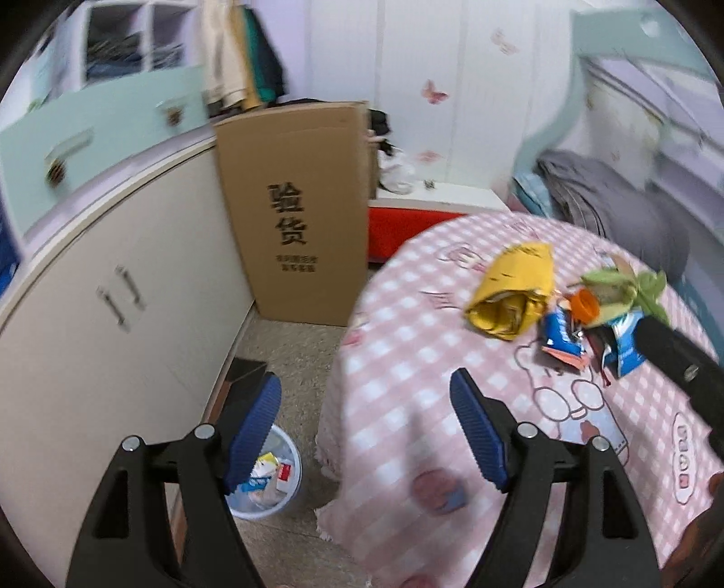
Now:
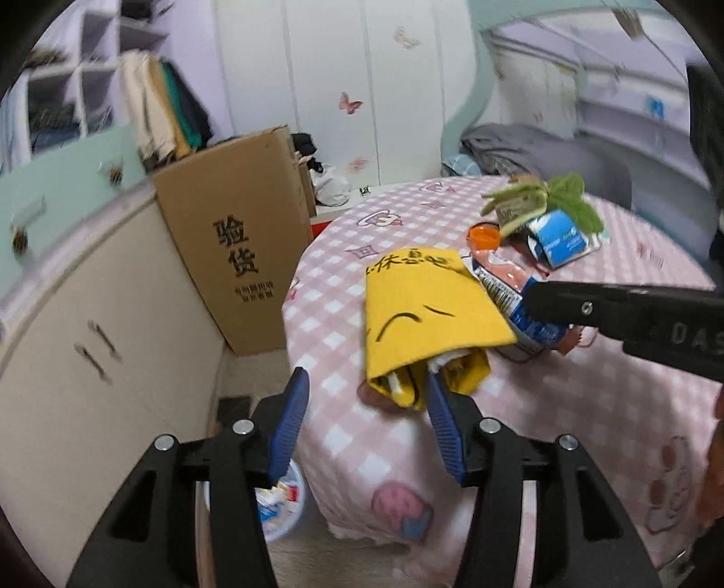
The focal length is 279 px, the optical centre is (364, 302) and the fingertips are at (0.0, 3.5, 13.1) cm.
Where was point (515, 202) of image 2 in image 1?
[604, 289]
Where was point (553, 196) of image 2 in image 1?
[640, 295]
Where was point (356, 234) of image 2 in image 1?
[434, 270]
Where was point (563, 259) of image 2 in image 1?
[629, 370]
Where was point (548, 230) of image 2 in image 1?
[627, 337]
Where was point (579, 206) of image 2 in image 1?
[655, 309]
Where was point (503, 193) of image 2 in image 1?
[598, 279]
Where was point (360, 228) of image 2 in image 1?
[440, 263]
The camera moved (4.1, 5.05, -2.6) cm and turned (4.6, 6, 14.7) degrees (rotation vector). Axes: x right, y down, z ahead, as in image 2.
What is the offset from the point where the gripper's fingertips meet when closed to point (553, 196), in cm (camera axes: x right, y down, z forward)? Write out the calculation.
Same point in image 1: (640, 295)
Lens distortion: large, but it has little effect on this depth
Without the rotation = (640, 295) rotated by (-4.6, -6, -14.7) degrees = (579, 257)
Disparity in y = 257 - 196 = 61 px
Pixels from centre = 257 - 302 = -45 px
Depth = (focal length * move down - pixels from centre * move ahead) / disparity = (279 * 5.05 - (-45) * (-2.6)) / 61 = (1408.95 - 117) / 61 = 1291.95 / 61 = 21.2 cm
Right of the camera ~ 18.4 cm
Down from the camera ~ -10.2 cm
Offset = (right, down, depth) - fingertips = (18.4, -10.2, 21.2) - (0.0, 3.5, 13.1) = (18.4, -13.7, 8.1) cm
Between the fingers? no
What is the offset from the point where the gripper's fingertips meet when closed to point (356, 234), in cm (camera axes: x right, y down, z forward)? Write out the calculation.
Same point in image 1: (434, 270)
Lens distortion: small
Without the rotation = (434, 270) rotated by (-4.6, -6, -14.7) degrees = (396, 280)
Disparity in y = 280 - 234 = 46 px
Pixels from centre = 280 - 302 = -22 px
Depth = (focal length * move down - pixels from centre * move ahead) / disparity = (279 * 5.05 - (-22) * (-2.6)) / 46 = (1408.95 - 57.2) / 46 = 1351.75 / 46 = 29.4 cm
Right of the camera ~ -0.9 cm
Down from the camera ~ -7.3 cm
Offset = (right, down, depth) - fingertips = (-0.9, -7.3, 29.4) - (0.0, 3.5, 13.1) = (-0.9, -10.8, 16.3) cm
Between the fingers? no
